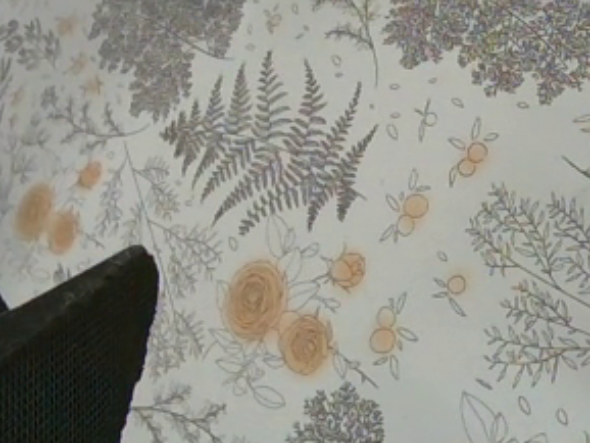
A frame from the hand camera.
The spot at (346, 74) appears at a camera distance of 405 millimeters.
distance from the spot at (388, 395) to the spot at (560, 276) is roughly 89 millimeters
The spot at (246, 31) has a depth from the camera of 463 millimeters.
The distance from the camera to the spot at (560, 276) comes out to 305 millimeters.
In camera coordinates, the spot at (513, 311) has a depth of 314 millimeters.
The spot at (423, 335) sits 337 millimeters from the camera.
Measured from the camera, the spot at (388, 395) is 341 millimeters away.
